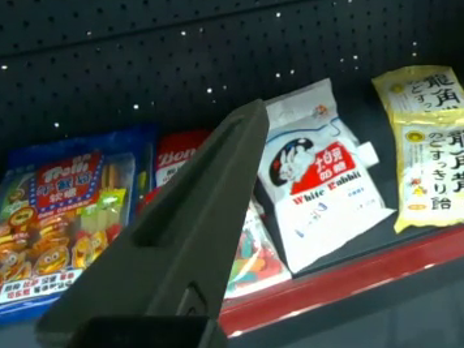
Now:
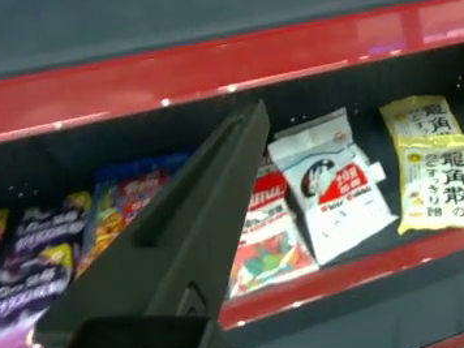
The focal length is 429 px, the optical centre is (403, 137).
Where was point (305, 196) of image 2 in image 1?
[275, 183]
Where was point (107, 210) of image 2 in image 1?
[16, 203]
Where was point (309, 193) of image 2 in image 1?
[280, 180]
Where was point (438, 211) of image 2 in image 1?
[446, 203]
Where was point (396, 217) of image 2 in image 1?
[392, 210]
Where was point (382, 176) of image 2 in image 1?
[374, 160]
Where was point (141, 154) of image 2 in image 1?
[70, 133]
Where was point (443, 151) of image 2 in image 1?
[451, 129]
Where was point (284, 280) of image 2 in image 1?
[246, 294]
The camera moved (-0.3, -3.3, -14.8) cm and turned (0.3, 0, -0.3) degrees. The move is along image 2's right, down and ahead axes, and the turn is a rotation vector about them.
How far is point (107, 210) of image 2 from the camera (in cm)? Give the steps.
Match in image 1: (16, 203)
Lens distortion: small
With the camera's turn undone = (16, 203) rotated by (-0.3, 0, 0.3) degrees = (15, 203)
Parallax in x = 15 - 107 = -92 px
Pixels from centre = 15 - 403 = -388 px
Depth = (focal length × move right - pixels from centre × move ahead) / parallax = (429 × (-0.3) - (-388) × (-14.8)) / (-92) = (-128.7 - 5742.4) / (-92) = -5871.1 / (-92) = 63.8 cm
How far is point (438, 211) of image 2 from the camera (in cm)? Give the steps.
Match in image 1: (446, 203)
Lens distortion: small
With the camera's turn undone = (446, 203) rotated by (-0.3, 0, 0.3) degrees = (446, 206)
Parallax in x = 446 - 438 = 8 px, too small to triangulate
Depth ≈ 66.5 cm
